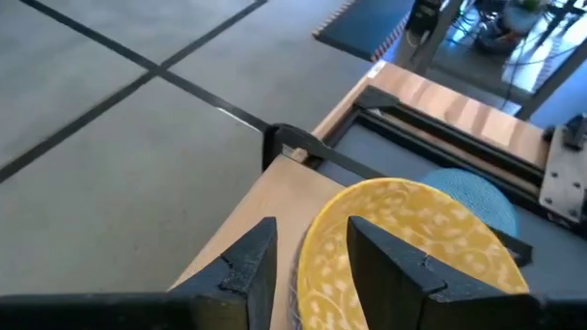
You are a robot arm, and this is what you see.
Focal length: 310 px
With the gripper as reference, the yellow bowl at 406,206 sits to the right.
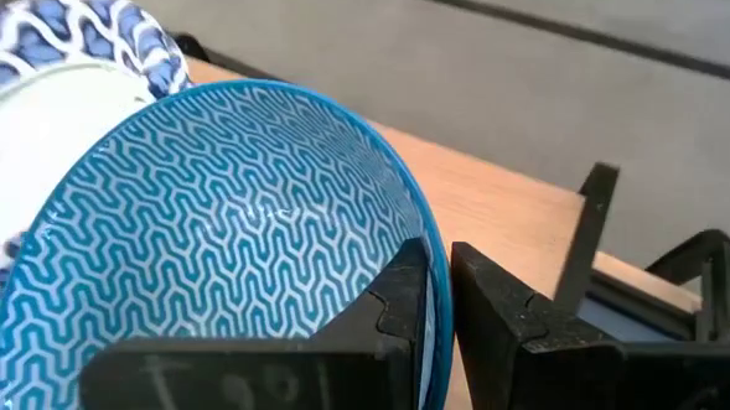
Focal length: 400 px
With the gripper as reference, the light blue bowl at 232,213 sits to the left.
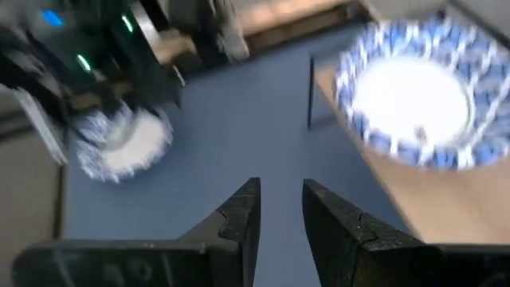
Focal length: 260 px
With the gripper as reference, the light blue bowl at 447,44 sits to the right.
